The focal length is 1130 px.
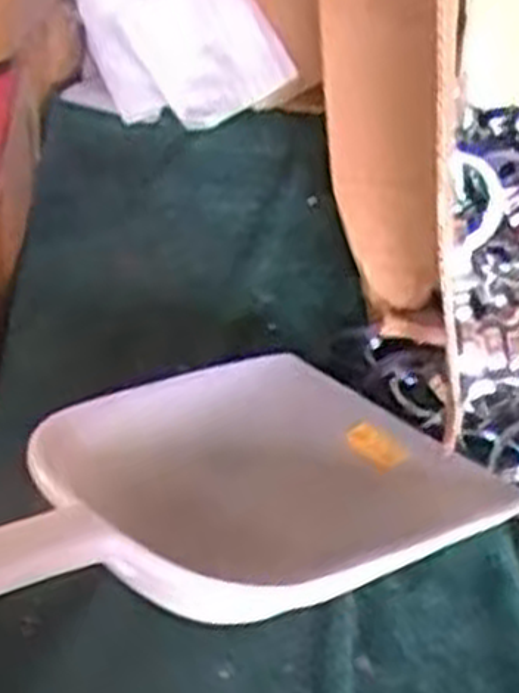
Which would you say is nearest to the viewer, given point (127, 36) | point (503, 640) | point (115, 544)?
point (115, 544)

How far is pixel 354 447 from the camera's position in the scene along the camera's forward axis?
72.4cm

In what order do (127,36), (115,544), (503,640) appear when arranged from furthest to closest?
(127,36), (503,640), (115,544)

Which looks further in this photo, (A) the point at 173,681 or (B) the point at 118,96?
(B) the point at 118,96

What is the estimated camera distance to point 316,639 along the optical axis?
595mm

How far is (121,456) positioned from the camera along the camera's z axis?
0.638 m

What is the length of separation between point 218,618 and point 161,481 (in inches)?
4.30

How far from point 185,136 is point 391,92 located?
449 mm

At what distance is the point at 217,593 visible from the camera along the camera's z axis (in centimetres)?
54.7

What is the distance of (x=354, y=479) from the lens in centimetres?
70.7

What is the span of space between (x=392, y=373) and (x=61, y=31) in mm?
717

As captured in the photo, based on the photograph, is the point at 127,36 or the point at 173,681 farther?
the point at 127,36

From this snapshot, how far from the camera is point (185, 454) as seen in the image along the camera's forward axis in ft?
2.202

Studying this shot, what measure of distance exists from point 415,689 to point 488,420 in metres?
0.259

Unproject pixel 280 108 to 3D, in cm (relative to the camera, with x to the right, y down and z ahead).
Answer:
(2.1, -25.5, 129.1)

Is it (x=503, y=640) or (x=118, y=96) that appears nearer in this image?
(x=503, y=640)

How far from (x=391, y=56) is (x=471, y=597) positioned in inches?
15.25

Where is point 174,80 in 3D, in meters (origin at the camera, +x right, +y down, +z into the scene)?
(-0.094, -0.285, 1.284)

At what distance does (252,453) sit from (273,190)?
0.462 meters

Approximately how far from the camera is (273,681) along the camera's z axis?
564 mm

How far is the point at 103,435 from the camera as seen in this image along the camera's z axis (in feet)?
2.094

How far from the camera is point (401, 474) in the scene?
715 mm

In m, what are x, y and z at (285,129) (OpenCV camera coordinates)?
(0.026, -0.228, 1.261)
